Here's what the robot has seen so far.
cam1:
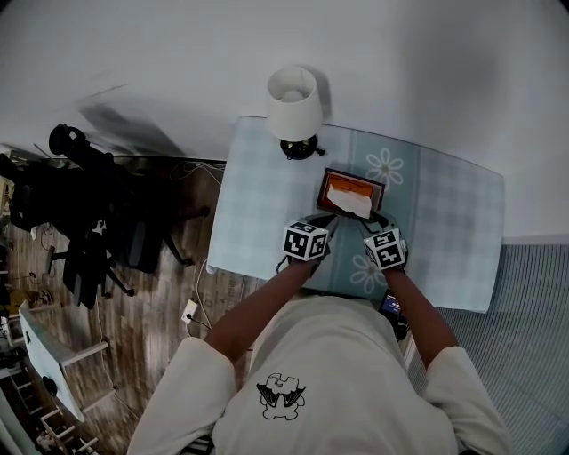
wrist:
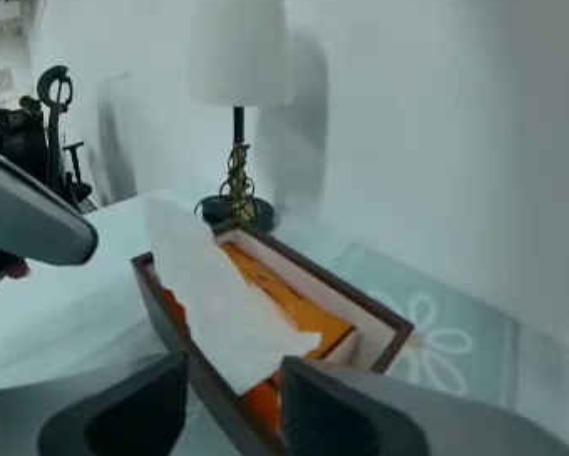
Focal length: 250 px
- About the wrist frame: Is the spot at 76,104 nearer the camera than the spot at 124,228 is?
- No.
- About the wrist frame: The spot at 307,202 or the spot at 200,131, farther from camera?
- The spot at 200,131.
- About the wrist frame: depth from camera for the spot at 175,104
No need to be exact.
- About 60 centimetres.
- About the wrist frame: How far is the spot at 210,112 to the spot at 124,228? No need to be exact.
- About 33 centimetres.
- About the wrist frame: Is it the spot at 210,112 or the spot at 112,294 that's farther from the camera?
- The spot at 210,112.
